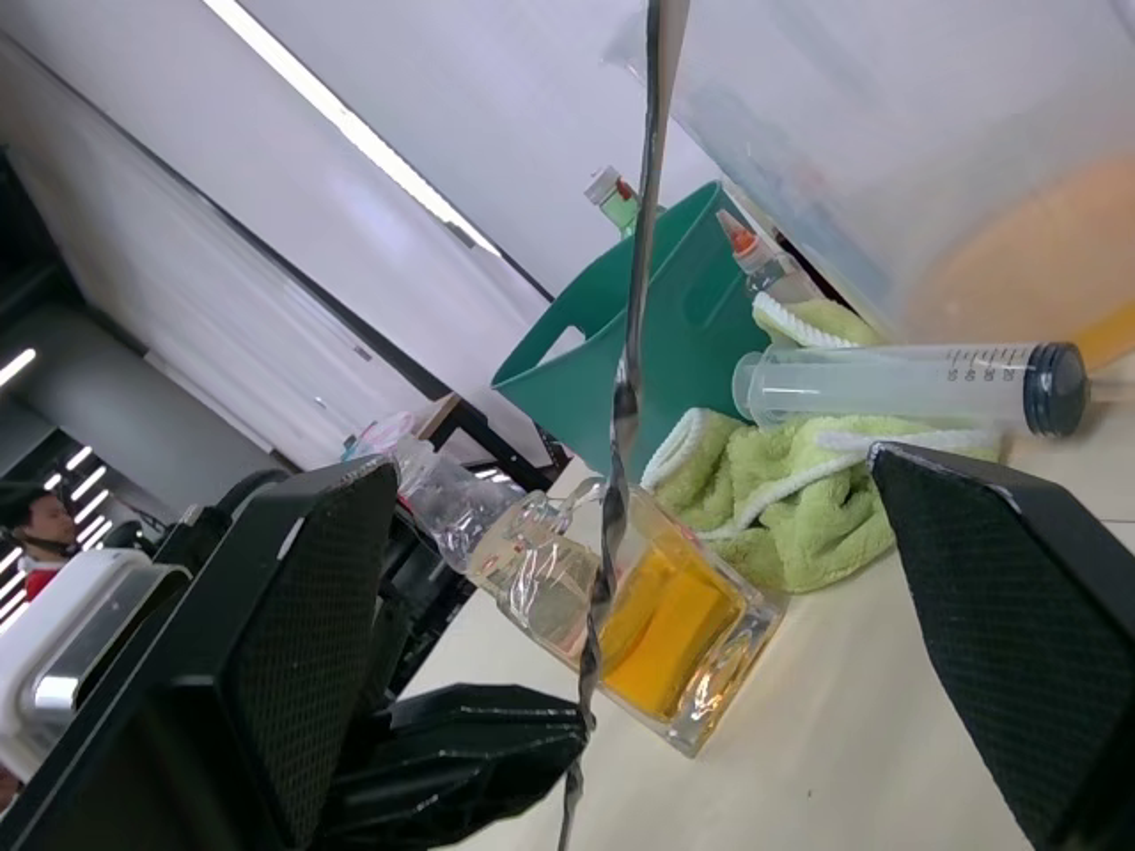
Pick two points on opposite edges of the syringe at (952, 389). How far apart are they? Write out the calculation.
Real size ≈ 17.5 cm
Edge pixels: (735, 389), (1088, 389)
Size in the image = 1088 - 735 = 353 px
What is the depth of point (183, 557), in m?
0.185
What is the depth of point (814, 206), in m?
0.342
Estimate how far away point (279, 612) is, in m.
0.064
